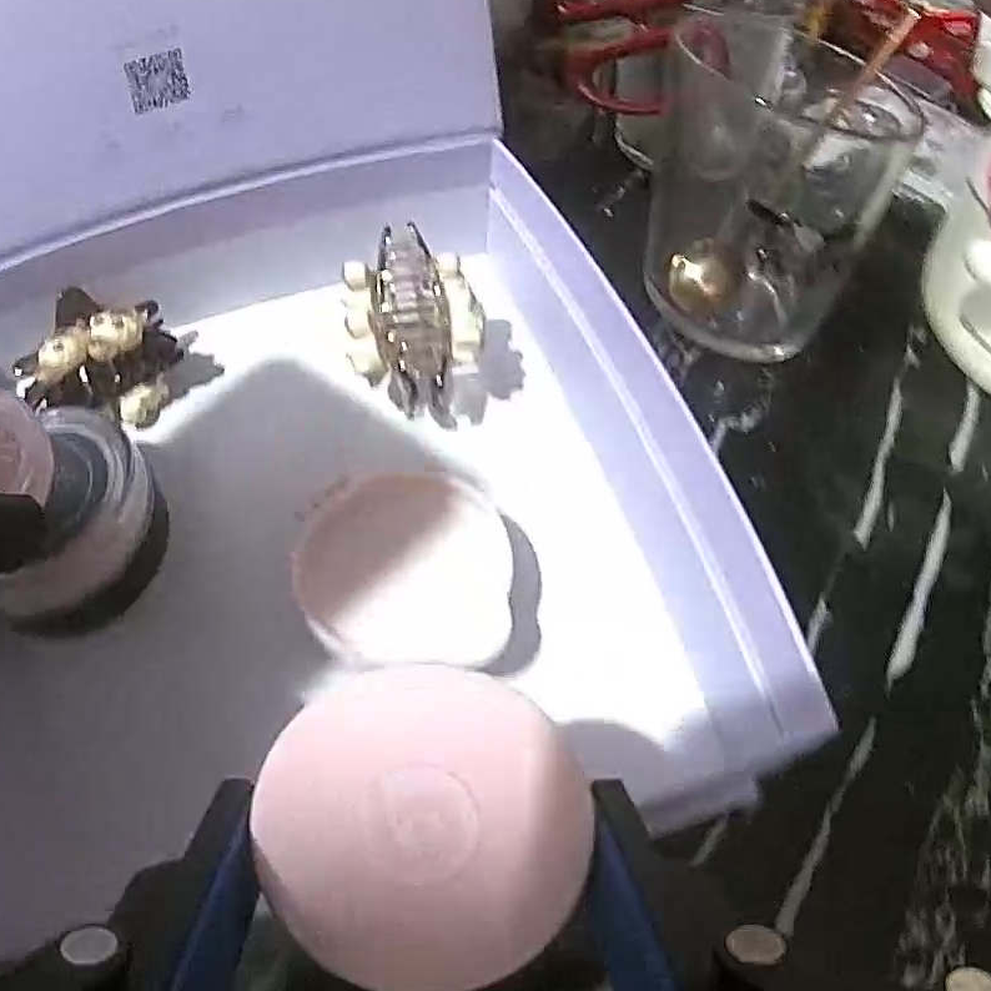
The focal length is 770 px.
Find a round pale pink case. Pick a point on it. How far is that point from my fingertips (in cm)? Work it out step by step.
Where the fingertips would meet: pixel (422, 807), depth: about 12.9 cm
Round pale pink case: pixel (421, 811), depth: about 10.5 cm
Forward = object depth - fingertip depth = 10.5 - 12.9 = -2.4 cm
Right of the fingertips: about 0.0 cm
Down from the fingertips: about -0.6 cm
Straight-line distance = sqrt(forward^2 + right^2 + down^2) = sqrt((-2.4)^2 + 0.0^2 + (-0.6)^2) = 2.5 cm
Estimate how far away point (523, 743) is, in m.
0.108
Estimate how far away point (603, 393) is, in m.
0.223
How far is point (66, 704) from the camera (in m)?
0.213
